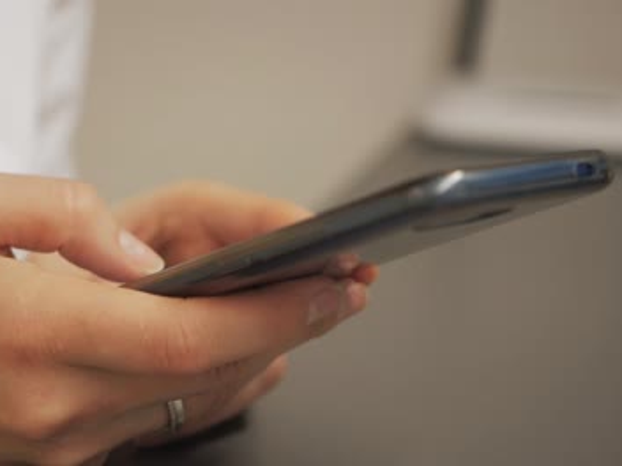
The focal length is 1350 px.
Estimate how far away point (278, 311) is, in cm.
39.7
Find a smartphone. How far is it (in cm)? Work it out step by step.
Pixel: (387, 225)
Edges: (126, 285), (606, 165)
Apparent size = √((606 − 126)² + (285 − 165)²) = 495 px
Actual size ≈ 12.5 cm
Depth = focal length × actual size / apparent size = 1350 × 12.5 / 495 = 34.1 cm
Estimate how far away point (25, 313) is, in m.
0.393
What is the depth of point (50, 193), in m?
0.417
